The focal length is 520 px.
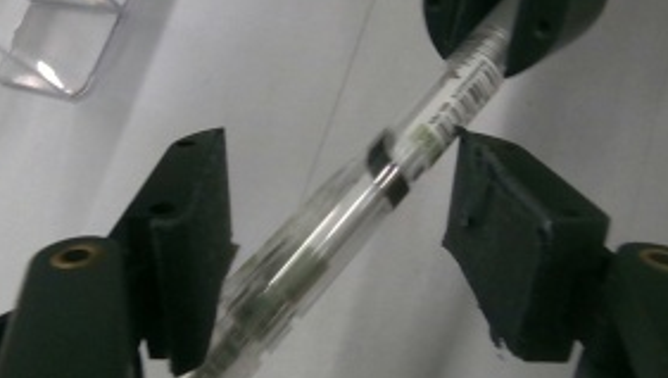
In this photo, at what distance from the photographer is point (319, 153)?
0.17 m

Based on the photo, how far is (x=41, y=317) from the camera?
0.06 metres

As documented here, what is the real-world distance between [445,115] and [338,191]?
0.03 m

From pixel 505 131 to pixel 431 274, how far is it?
49 mm

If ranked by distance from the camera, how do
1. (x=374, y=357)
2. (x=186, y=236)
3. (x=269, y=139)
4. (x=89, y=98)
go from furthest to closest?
(x=89, y=98), (x=269, y=139), (x=374, y=357), (x=186, y=236)

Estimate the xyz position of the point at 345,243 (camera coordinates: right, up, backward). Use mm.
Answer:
(2, -10, -93)

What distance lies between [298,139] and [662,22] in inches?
4.47

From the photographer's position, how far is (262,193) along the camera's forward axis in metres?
0.17

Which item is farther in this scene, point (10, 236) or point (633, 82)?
point (10, 236)

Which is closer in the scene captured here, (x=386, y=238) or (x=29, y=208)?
(x=386, y=238)

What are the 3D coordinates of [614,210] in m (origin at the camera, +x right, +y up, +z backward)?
(0.076, -0.006, -0.143)

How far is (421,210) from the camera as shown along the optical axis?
157mm

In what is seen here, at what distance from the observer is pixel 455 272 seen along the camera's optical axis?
0.485 feet

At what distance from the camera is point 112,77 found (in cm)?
20.9

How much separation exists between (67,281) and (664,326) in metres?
0.08

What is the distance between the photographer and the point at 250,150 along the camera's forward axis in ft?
0.59

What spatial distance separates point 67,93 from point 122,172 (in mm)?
48

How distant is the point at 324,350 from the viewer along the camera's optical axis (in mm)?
149

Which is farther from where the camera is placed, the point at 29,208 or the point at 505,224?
the point at 29,208

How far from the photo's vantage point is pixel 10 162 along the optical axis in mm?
209

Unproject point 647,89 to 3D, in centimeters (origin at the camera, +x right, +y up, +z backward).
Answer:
(8.9, 2.8, -15.2)

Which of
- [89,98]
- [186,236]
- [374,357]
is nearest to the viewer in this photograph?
[186,236]

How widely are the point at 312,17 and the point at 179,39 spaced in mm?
56
